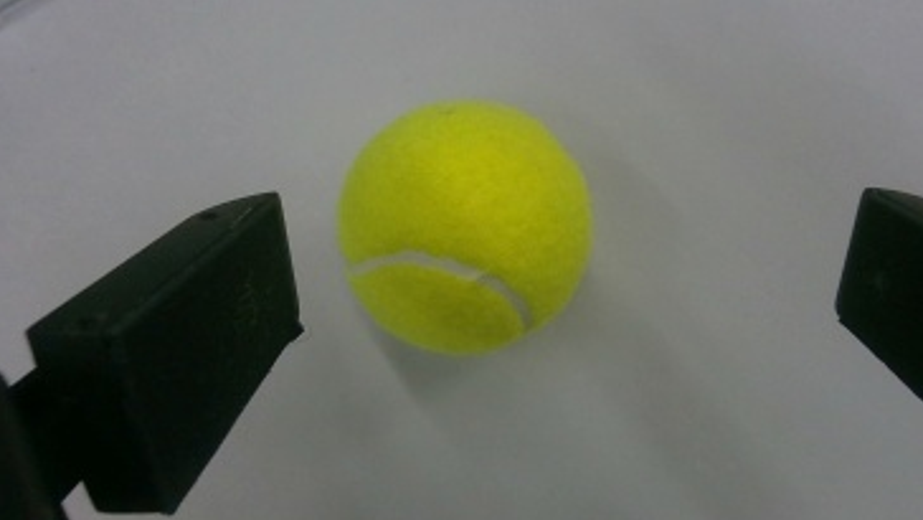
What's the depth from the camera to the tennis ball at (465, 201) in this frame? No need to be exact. about 0.12 m
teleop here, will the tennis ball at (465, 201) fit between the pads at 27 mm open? no
